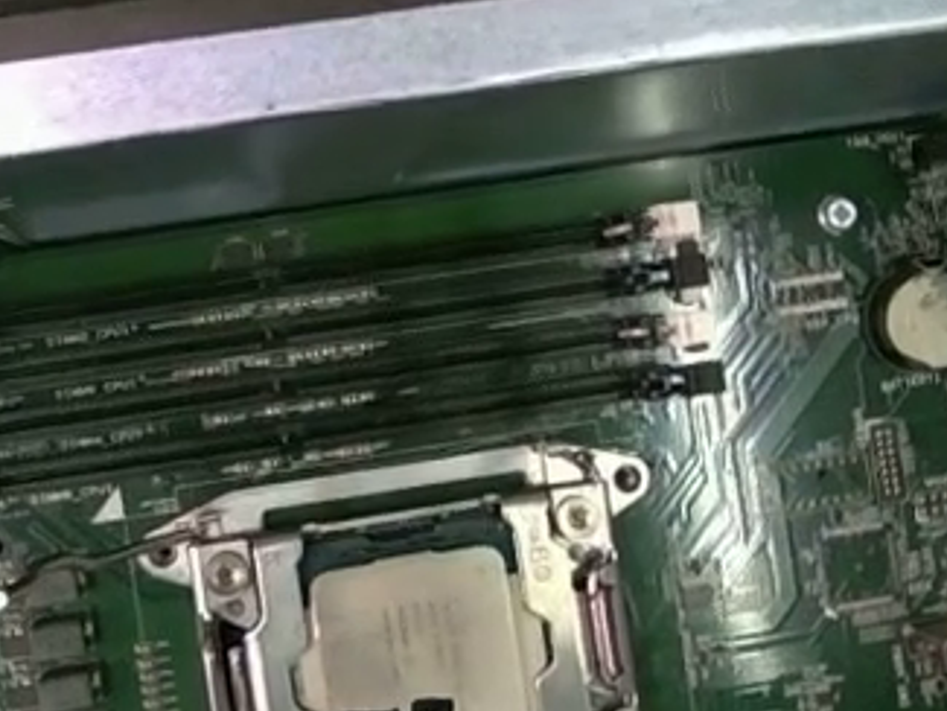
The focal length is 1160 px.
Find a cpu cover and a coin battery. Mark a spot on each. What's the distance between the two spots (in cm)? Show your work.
Cpu cover: at (572, 485), depth ≈ 22.9 cm
Coin battery: at (919, 310), depth ≈ 23.2 cm
Offset in the image plane ≈ 7.9 cm
Depth offset = 23.2 - 22.9 = 0.3 cm
Distance = √(offset in the image plane² + depth offset²) = √(7.9² + 0.3²) = 7.9 cm
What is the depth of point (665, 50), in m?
0.084
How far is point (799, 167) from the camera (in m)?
0.237
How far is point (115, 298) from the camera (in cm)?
22.8
